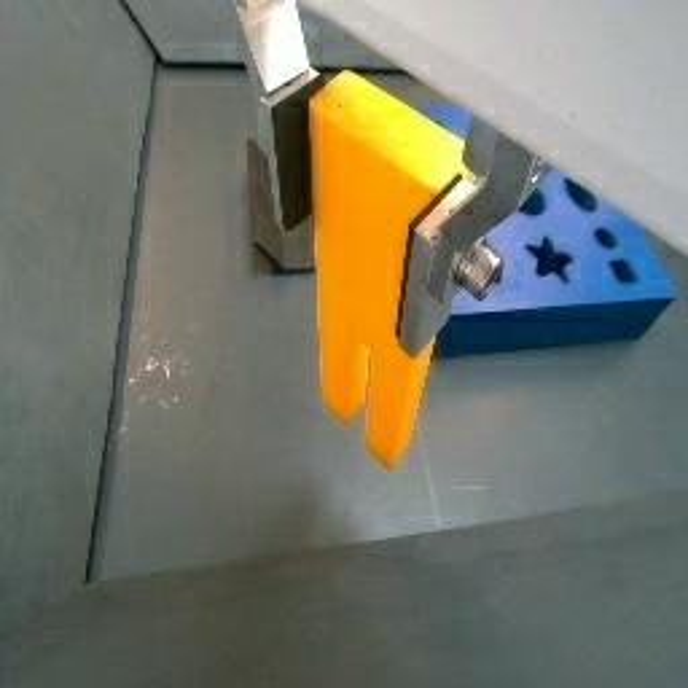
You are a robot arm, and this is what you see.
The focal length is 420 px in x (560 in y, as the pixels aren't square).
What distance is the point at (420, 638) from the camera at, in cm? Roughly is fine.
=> approx. 22cm
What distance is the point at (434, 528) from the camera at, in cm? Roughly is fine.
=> approx. 32cm
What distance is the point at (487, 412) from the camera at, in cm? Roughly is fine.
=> approx. 37cm
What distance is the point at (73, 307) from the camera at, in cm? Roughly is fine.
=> approx. 33cm
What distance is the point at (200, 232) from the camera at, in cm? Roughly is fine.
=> approx. 43cm
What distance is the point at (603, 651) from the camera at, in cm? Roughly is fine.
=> approx. 20cm
